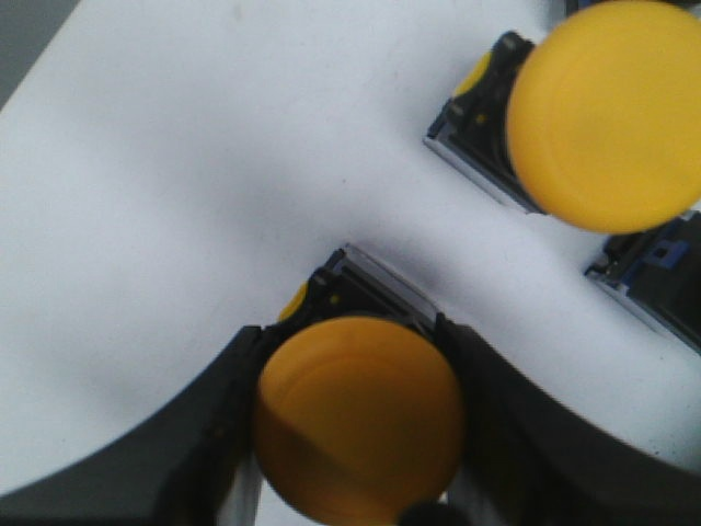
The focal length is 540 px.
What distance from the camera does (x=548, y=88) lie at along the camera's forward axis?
0.285 feet

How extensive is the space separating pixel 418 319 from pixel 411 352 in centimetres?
4.0

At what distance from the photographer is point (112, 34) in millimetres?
154

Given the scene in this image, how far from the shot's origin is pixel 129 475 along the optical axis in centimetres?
6.4

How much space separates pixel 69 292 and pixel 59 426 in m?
0.044

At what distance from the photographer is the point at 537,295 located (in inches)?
6.73

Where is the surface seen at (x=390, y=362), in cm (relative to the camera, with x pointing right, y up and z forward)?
(0.7, -2.2, 9.4)

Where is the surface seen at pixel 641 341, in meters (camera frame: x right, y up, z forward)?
(0.094, -0.033, 0.175)

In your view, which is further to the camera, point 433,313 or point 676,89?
point 433,313

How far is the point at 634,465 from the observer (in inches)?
2.69

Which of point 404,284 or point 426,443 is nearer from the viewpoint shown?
point 426,443

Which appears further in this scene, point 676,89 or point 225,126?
point 225,126

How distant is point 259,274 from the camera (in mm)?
166

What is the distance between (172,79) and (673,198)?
13.0cm

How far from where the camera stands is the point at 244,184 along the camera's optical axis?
0.162 meters

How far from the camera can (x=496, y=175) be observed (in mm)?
130

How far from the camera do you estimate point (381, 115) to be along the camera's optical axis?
0.161m

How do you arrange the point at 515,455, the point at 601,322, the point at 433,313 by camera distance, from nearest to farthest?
the point at 515,455 < the point at 433,313 < the point at 601,322

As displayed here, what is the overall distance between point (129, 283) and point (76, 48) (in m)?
0.069

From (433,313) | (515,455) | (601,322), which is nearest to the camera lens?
(515,455)

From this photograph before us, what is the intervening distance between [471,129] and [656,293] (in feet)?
0.207

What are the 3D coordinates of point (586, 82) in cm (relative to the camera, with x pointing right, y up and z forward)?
(3.8, 2.5, 8.7)
